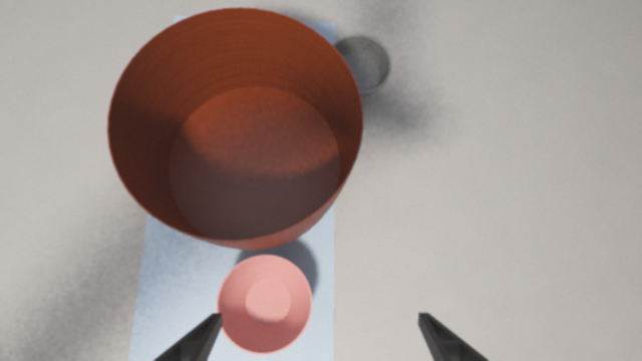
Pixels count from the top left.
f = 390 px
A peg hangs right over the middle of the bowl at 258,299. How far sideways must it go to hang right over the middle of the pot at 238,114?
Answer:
15.6 centimeters.
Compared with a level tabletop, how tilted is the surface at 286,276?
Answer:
62°.
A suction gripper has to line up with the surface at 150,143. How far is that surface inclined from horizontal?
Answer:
87°.
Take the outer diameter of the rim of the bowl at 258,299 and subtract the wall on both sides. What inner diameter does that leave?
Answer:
8.7 centimeters.
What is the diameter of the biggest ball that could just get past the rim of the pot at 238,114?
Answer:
20.9 centimeters.
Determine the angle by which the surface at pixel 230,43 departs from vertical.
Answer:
1°.
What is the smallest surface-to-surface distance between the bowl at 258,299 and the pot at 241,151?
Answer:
0.7 centimeters.
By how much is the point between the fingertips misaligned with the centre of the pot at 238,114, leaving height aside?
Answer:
16.3 centimeters.
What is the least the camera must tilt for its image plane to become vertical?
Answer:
75°.
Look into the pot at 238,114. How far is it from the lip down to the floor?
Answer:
13.4 centimeters.
